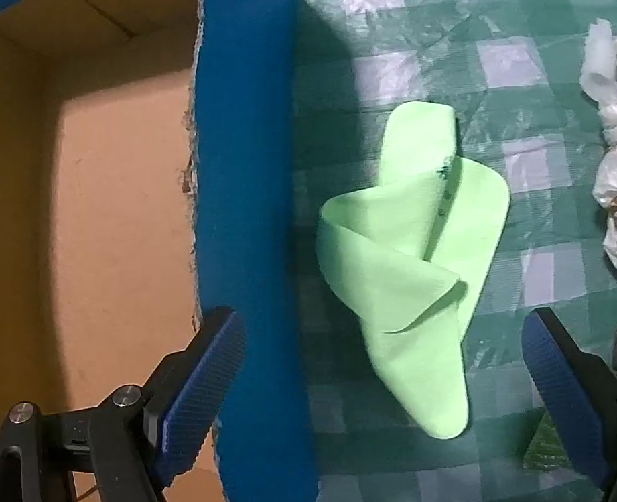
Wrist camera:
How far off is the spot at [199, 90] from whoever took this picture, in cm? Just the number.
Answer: 11.9
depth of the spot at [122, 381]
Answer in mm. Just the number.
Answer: 253
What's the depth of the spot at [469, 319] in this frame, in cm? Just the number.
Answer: 19.7
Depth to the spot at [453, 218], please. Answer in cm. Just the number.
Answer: 19.7
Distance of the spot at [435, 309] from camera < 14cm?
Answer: no
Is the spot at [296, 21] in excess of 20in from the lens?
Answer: no
